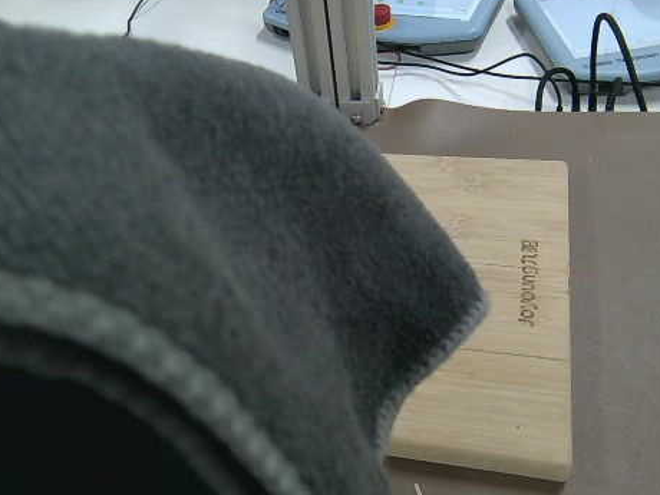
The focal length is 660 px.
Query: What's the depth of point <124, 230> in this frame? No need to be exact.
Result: I'd say 9 centimeters.
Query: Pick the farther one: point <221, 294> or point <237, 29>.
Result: I'd go with point <237, 29>.
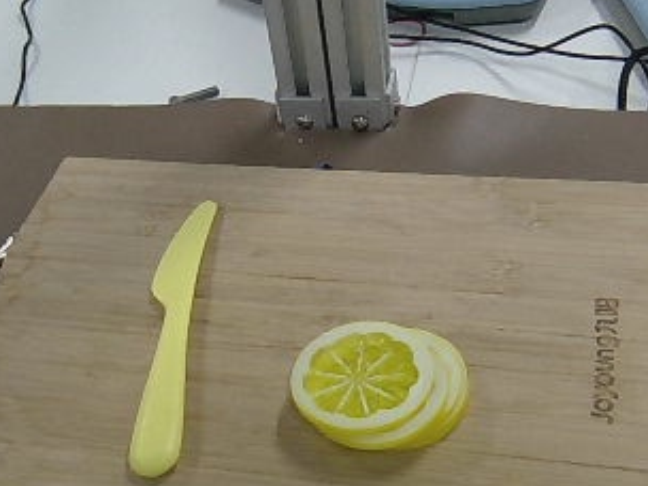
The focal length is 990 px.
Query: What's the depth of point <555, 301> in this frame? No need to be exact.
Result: I'd say 44 centimeters.
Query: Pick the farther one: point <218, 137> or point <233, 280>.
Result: I'd go with point <218, 137>.
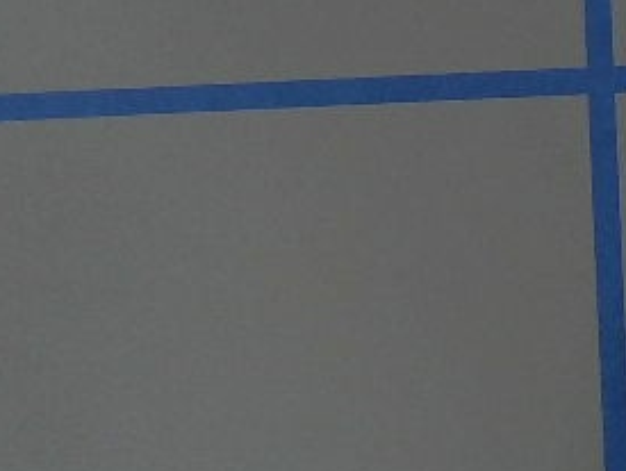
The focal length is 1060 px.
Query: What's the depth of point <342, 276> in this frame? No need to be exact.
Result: I'd say 40 centimeters.
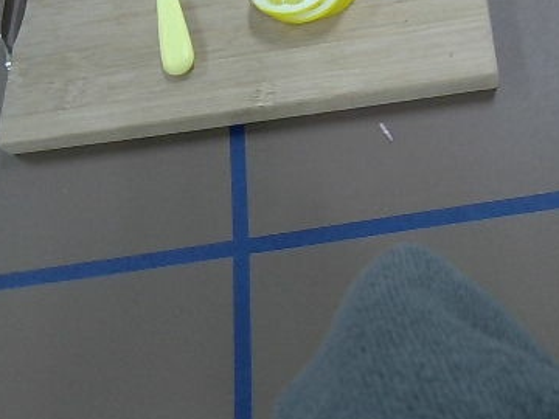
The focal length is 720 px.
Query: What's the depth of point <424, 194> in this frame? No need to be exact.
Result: I'd say 41 centimeters.
